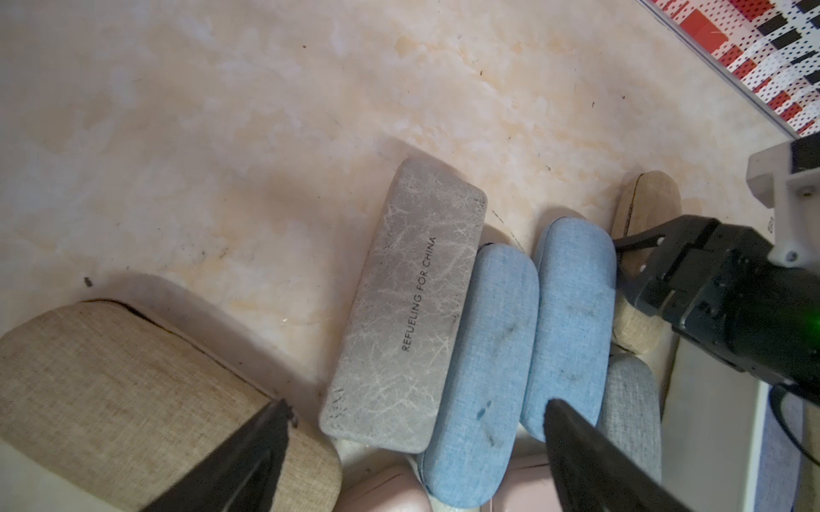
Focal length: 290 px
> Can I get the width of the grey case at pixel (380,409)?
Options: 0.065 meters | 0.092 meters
0.065 meters
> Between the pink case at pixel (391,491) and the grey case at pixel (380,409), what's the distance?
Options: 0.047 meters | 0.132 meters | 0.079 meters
0.047 meters
